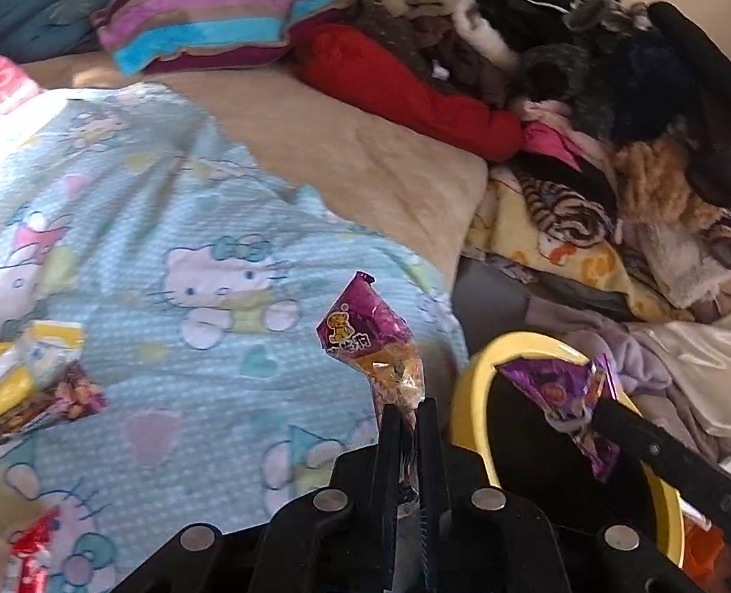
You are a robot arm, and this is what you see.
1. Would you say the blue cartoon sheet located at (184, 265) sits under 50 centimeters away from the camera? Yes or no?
Yes.
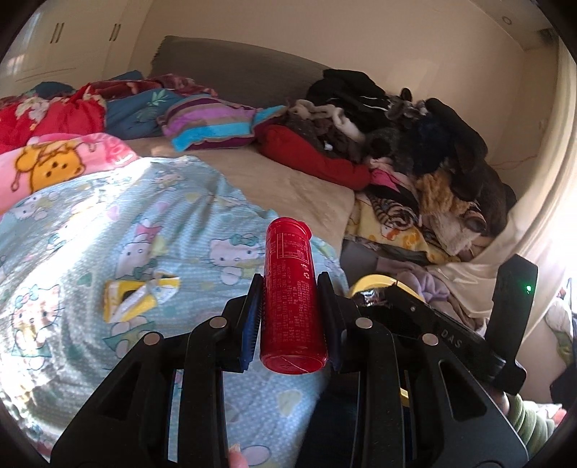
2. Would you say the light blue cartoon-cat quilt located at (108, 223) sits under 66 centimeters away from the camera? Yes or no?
Yes.
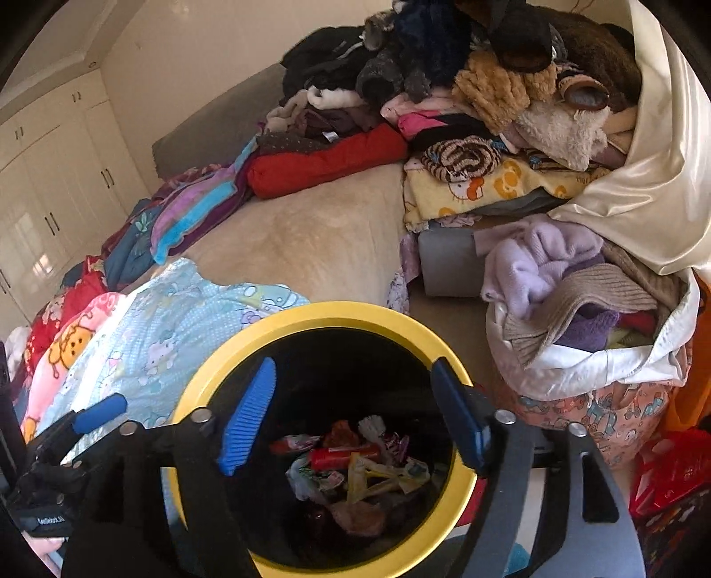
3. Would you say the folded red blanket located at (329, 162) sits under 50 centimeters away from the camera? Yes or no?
No.
